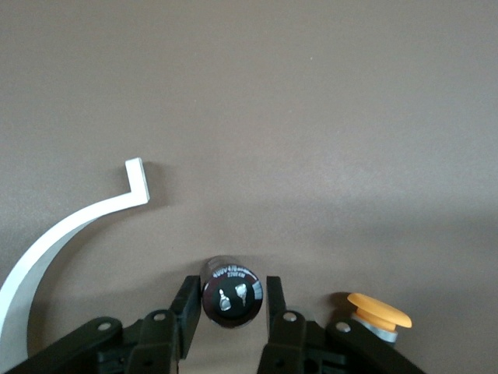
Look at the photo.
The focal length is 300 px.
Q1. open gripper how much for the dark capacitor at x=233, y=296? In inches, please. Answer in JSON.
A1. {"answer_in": 1.2}

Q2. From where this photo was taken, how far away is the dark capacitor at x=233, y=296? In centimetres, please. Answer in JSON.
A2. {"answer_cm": 14.0}

